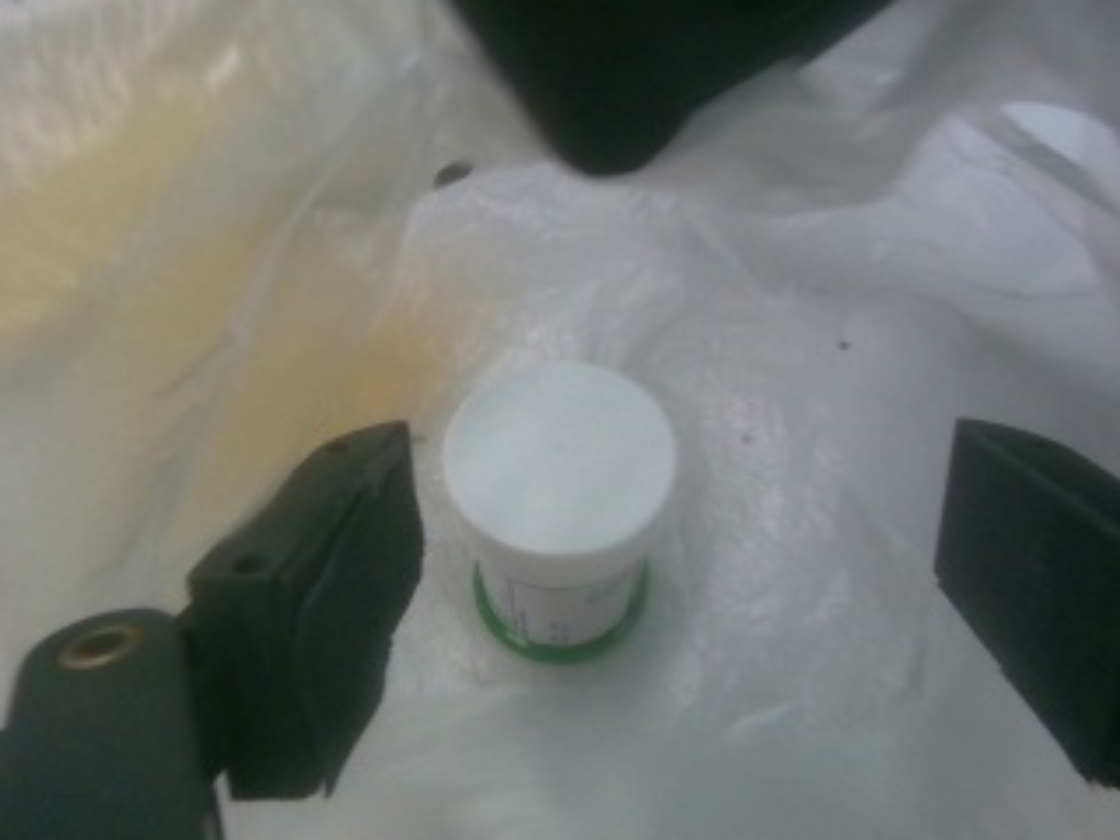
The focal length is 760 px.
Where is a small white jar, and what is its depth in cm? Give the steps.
Pixel: (558, 481)
Endpoints: (461, 518), (670, 495)
Span in the image = sqrt((670 - 461)^2 + (518 - 495)^2) = 210 px
True span ≈ 3.3 cm
Depth = focal length * true span / span in the image = 760 * 3.3 / 210 = 11.9 cm
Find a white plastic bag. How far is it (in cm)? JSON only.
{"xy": [841, 351], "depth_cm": 21.6}
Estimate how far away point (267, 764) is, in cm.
6.6
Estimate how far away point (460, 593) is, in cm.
16.6
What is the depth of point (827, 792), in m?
0.150
